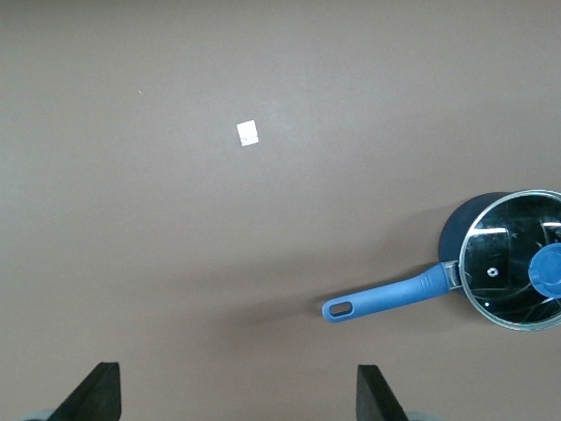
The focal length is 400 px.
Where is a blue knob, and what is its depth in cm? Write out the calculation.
Location: (556, 273)
Endpoints: (553, 244), (559, 298)
Span in the image = √((559 − 553)² + (298 − 244)²) = 54 px
Physical span ≈ 5.8 cm
Distance from the camera = focal length × physical span / span in the image = 400 × 5.8 / 54 = 43.0 cm
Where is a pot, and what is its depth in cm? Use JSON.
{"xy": [514, 249], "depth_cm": 47.5}
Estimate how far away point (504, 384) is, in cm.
57.7
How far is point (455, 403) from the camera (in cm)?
58.1
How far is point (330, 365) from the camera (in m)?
0.582
